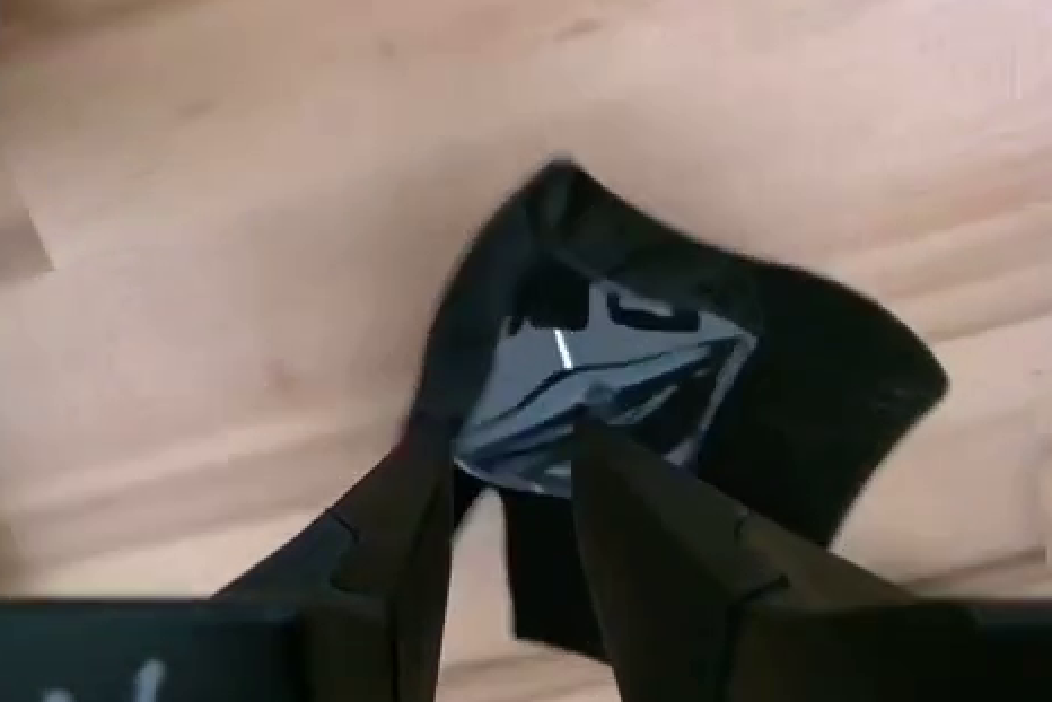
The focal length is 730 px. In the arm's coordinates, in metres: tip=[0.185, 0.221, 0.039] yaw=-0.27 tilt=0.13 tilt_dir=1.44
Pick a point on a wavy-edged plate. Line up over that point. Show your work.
Wavy-edged plate: at (694, 391)
Going straight down, the gripper lands at: (506, 390)
Gap right in the picture ≈ 0.038 m
Gap up in the picture ≈ -0.001 m
Picture right, in the arm's axes = (cos(yaw), sin(yaw)) = (cos(-0.27), sin(-0.27)) = (0.964, -0.267)
Picture up, in the arm's axes = (-sin(yaw), cos(yaw)) = (0.267, 0.964)
Move = gap right × picture right + gap up × picture up = 0.038 × (0.964, -0.267) + (-0.001) × (0.267, 0.964) = (0.036, -0.011) m
Goal = tip + move = (0.185, 0.221) + (0.036, -0.011) = (0.221, 0.210) m
Distance to move = √(0.036² + (-0.011)²) = 0.038 m
Lined up before moving (within 0.02 m)? 0.038 ≥ 0.02, so no
